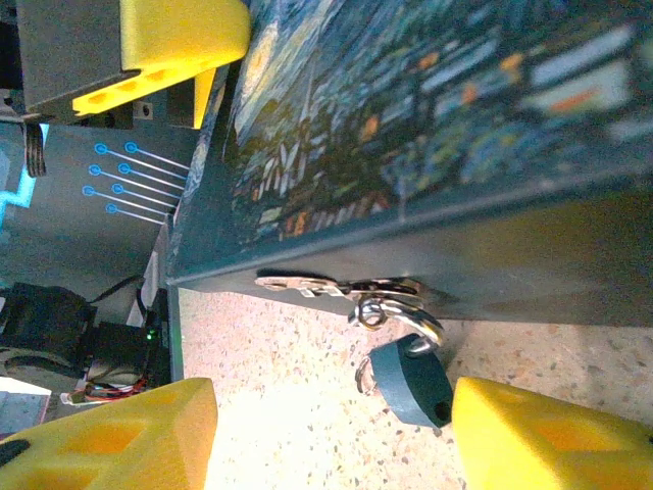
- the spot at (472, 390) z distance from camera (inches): 3
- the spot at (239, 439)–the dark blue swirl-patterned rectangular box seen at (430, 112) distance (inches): 9
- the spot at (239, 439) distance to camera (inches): 9
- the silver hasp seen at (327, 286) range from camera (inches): 3
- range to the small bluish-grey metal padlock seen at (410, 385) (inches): 4
